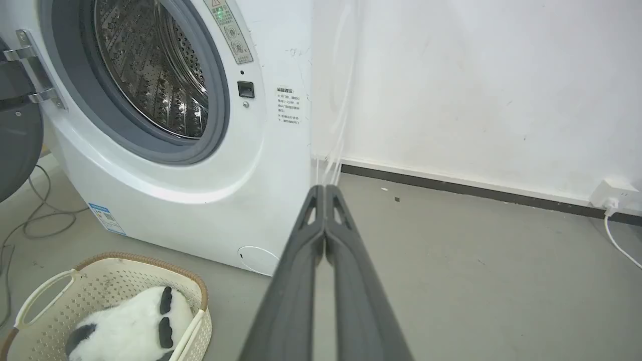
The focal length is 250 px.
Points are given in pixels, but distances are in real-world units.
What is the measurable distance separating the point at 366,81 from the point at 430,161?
361 mm

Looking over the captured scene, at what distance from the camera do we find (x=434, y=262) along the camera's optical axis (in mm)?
684

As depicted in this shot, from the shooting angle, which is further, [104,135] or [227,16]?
[104,135]

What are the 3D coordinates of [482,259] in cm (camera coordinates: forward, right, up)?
(69.6, 47.0, -23.4)

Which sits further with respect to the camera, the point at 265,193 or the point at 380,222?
the point at 380,222

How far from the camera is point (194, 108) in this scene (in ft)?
1.994

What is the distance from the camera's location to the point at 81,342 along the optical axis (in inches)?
16.28

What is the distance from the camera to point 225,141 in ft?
1.347

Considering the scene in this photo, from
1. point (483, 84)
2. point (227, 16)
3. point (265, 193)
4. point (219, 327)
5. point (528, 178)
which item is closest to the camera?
point (227, 16)

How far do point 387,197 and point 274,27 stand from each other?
73.7 centimetres

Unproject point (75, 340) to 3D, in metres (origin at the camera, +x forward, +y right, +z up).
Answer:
(0.418, -0.438, -0.294)

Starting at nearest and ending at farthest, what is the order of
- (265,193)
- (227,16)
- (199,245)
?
1. (227,16)
2. (265,193)
3. (199,245)

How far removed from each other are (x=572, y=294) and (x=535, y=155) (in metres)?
0.413

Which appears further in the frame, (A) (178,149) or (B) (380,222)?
(B) (380,222)

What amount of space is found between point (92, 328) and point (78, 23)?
54.6 centimetres

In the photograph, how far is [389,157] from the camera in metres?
0.909

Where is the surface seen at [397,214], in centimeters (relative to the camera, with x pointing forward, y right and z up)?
(83.0, 26.6, -12.2)

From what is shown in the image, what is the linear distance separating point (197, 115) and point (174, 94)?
0.112 metres

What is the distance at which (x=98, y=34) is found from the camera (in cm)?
45.0

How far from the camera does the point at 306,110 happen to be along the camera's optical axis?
0.319 meters

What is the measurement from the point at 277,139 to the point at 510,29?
694 millimetres

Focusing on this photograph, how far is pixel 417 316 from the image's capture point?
1.865 ft

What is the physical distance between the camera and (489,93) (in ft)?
2.321
